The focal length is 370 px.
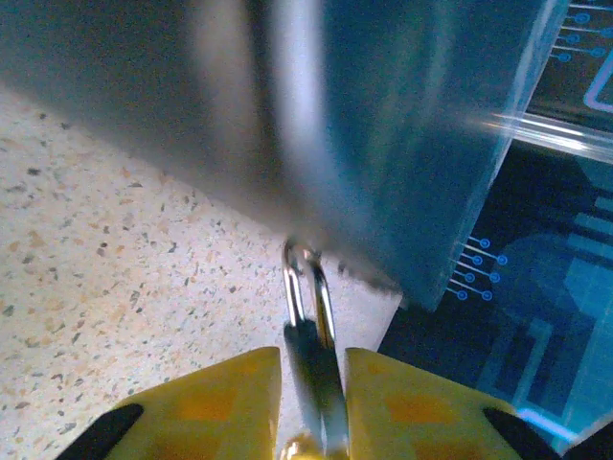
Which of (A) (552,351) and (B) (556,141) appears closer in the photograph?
(A) (552,351)

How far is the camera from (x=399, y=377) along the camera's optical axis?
0.07m

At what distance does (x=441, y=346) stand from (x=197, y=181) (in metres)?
0.67

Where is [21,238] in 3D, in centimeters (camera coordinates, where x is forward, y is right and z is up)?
(7.6, -5.9, -0.2)

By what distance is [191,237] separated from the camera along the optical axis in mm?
121

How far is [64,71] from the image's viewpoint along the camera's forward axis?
70 mm

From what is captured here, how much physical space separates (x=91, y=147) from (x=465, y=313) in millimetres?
715

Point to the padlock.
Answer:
(317,379)

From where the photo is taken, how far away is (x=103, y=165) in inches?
3.39

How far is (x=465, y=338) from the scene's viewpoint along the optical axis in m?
0.67

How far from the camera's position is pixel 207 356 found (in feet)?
0.52

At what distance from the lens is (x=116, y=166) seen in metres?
0.09

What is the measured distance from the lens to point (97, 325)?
10.2cm

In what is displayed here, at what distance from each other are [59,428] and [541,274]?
0.75 meters

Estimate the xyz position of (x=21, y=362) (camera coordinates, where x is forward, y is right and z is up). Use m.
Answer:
(0.087, -0.067, -0.031)

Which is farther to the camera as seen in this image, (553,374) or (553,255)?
(553,255)

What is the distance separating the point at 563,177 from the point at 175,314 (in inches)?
31.73

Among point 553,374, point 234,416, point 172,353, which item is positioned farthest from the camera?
point 553,374
